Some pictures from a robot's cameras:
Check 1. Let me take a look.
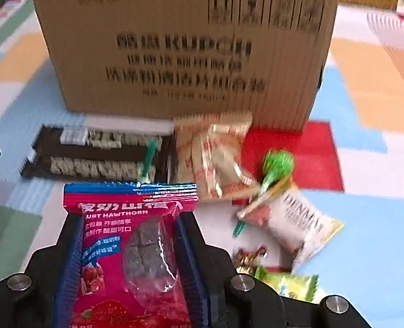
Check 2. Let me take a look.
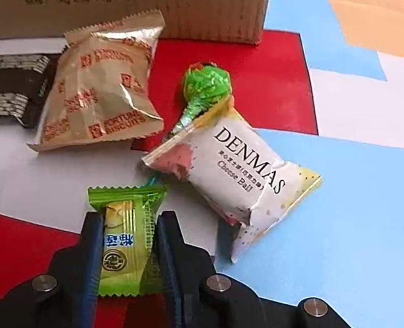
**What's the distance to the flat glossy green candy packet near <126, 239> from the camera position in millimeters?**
113

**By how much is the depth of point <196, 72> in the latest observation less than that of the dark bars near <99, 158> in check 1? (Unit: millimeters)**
94

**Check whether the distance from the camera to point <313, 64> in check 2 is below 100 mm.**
No.

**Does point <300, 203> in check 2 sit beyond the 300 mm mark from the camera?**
No.

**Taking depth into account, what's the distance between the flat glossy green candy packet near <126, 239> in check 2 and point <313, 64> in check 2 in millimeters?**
152

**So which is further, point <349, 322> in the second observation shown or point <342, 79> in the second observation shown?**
point <342, 79> in the second observation shown

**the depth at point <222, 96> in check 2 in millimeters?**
152

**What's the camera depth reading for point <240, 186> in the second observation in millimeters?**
119

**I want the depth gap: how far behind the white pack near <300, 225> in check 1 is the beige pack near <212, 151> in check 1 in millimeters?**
31

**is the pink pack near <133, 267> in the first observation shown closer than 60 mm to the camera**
No.

